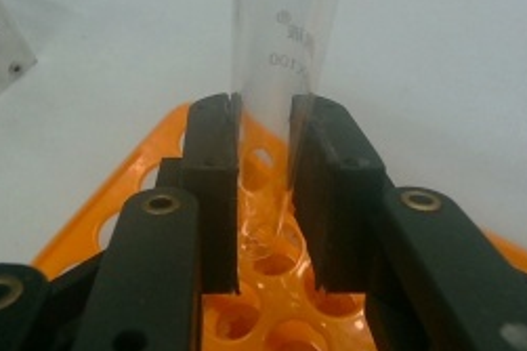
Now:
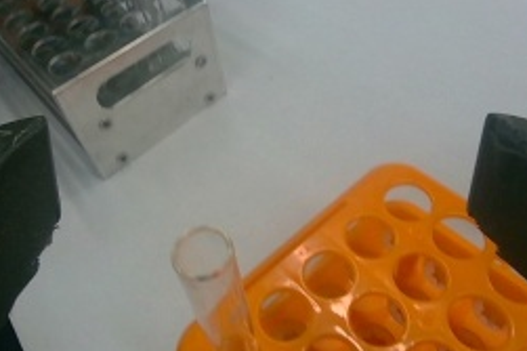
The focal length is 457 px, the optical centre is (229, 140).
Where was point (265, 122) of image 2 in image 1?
[81, 85]
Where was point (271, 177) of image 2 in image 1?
[91, 142]
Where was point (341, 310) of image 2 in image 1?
hidden
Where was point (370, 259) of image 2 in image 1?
hidden
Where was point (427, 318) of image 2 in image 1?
hidden
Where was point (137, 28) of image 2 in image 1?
out of view
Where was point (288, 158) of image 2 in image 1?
[107, 118]
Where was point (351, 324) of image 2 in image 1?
hidden
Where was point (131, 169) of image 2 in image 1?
out of view
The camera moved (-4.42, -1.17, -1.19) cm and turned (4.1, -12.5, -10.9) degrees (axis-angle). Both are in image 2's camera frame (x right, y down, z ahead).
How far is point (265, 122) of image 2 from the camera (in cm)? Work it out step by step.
In image 1: (81, 85)
Lens distortion: small
With the camera's turn undone = (81, 85) rotated by (-4.1, 12.5, 10.9) degrees = (195, 103)
Parallax in x = 195 - 265 = -70 px
Pixels from centre = 195 - 229 = -34 px
Depth = (focal length * move right - pixels from centre * move ahead) / parallax = (457 * (-4.42) - (-34) * (-1.19)) / (-70) = (-2019.94 - 40.46) / (-70) = -2060.4 / (-70) = 29.4 cm
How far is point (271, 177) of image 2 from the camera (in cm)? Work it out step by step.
In image 1: (91, 142)
Lens distortion: small
With the camera's turn undone = (91, 142) rotated by (-4.1, 12.5, 10.9) degrees = (193, 158)
Parallax in x = 193 - 271 = -78 px
Pixels from centre = 193 - 229 = -36 px
Depth = (focal length * move right - pixels from centre * move ahead) / parallax = (457 * (-4.42) - (-36) * (-1.19)) / (-78) = (-2019.94 - 42.84) / (-78) = -2062.78 / (-78) = 26.4 cm
